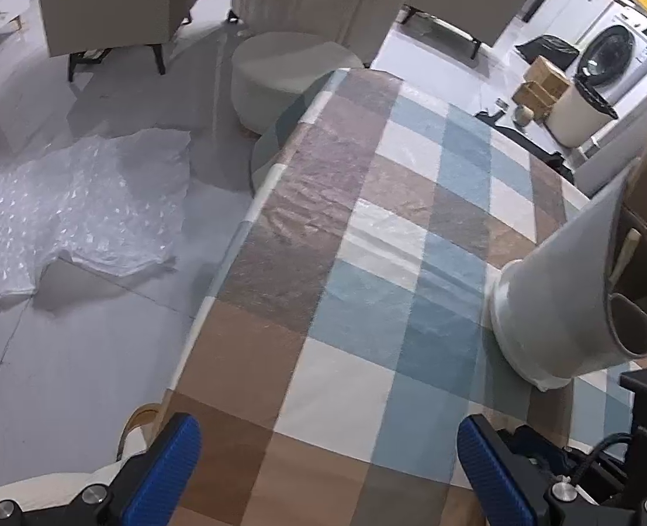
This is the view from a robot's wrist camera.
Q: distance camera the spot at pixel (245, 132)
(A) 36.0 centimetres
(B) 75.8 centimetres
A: B
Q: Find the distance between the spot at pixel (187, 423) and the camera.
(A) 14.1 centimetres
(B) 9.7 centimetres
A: B
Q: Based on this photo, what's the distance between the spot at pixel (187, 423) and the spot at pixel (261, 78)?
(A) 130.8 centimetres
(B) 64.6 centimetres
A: B
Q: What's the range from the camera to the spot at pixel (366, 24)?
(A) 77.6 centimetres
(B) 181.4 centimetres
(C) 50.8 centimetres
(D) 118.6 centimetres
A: A
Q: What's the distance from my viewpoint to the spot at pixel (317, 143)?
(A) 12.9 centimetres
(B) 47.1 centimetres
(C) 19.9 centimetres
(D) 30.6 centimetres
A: D
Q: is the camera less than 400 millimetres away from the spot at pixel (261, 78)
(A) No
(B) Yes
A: A
